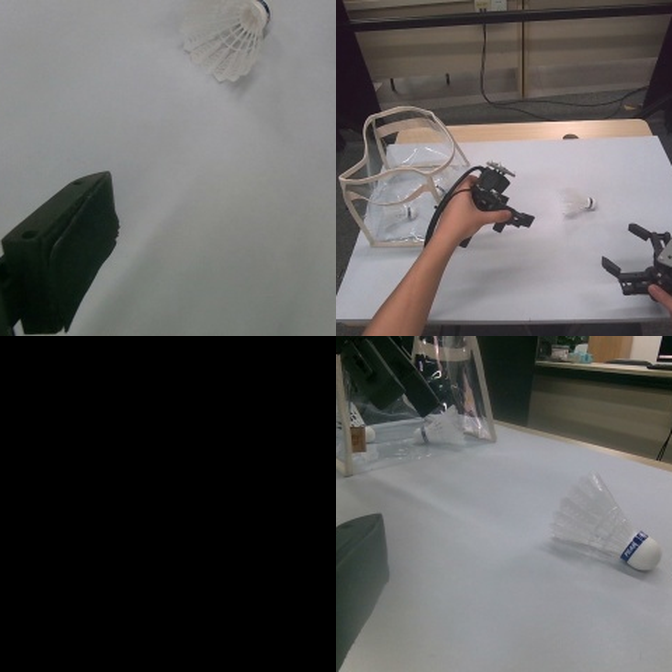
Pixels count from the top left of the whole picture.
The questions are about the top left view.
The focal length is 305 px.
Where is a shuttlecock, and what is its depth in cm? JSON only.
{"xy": [230, 34], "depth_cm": 25.5}
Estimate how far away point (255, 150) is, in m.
0.225
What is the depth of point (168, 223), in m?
0.191
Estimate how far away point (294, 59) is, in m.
0.265
